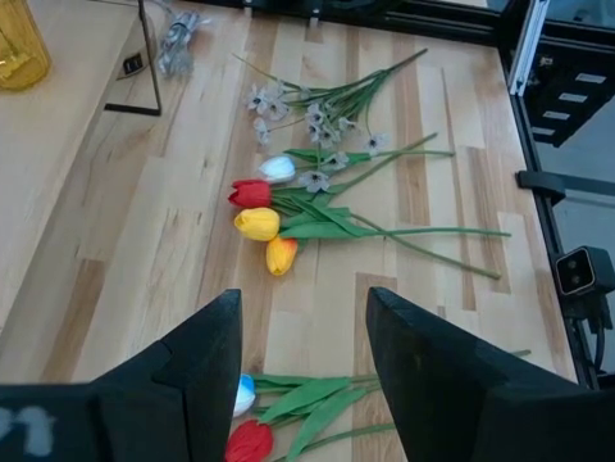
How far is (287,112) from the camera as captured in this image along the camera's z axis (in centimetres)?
57.0

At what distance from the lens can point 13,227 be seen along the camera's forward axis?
0.891 ft

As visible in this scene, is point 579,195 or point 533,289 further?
point 579,195

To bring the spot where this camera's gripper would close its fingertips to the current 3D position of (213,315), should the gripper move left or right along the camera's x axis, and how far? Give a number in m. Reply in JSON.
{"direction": "left", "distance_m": 0.020}

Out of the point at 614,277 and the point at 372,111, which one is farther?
the point at 372,111

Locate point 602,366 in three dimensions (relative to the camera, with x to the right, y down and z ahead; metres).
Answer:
(0.313, 0.144, 0.464)

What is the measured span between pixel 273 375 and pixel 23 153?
0.936 ft

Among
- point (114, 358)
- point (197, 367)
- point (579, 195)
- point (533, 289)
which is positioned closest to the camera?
point (197, 367)

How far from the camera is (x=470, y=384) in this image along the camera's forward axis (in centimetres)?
6.4

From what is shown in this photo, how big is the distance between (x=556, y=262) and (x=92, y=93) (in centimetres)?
51.8

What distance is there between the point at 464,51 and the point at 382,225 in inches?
15.11

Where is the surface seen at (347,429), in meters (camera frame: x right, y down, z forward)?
(0.036, 0.182, 0.383)

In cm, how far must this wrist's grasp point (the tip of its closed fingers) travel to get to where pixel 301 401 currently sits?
29.8

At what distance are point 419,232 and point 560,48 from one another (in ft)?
1.525

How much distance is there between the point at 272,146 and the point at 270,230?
0.154m

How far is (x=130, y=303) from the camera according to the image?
0.406 metres

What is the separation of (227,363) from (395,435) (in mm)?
360

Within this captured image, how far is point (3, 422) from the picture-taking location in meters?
0.033

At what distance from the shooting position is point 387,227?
1.644ft

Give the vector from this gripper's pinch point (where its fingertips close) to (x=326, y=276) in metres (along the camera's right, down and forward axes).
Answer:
(0.019, 0.030, 0.347)

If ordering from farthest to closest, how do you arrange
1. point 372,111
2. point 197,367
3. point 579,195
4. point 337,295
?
point 579,195 > point 372,111 > point 337,295 > point 197,367

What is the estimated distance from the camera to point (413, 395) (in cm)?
8.2

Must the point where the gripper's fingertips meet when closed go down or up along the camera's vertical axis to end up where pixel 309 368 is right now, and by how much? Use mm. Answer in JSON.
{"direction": "down", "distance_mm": 114}

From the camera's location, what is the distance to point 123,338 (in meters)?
0.388

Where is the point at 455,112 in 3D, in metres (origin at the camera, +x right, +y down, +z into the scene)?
(0.213, -0.171, 0.621)

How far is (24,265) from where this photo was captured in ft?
0.856

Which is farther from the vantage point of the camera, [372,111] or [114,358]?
[372,111]
